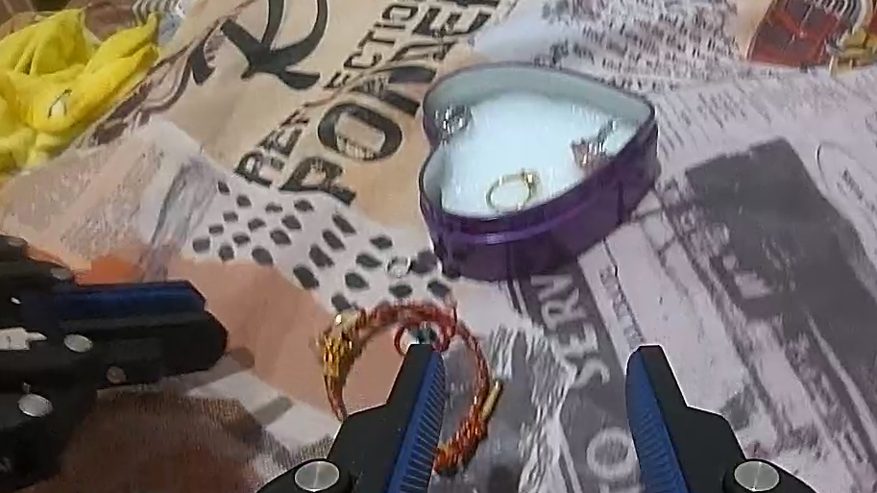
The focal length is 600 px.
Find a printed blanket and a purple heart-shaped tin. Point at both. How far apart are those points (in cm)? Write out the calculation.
Printed blanket: pixel (836, 209), depth ≈ 22.5 cm
Purple heart-shaped tin: pixel (548, 237), depth ≈ 21.2 cm
Difference in the image plane ≈ 12.2 cm
Depth difference = 22.5 - 21.2 = 1.3 cm
Straight-line distance = √(difference in the image plane² + depth difference²) = √(12.2² + 1.3²) = 12.3 cm
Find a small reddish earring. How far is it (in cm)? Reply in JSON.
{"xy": [591, 153], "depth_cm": 22.7}
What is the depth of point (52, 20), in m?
0.506
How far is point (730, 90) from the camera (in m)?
0.286
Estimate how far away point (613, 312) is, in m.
0.204
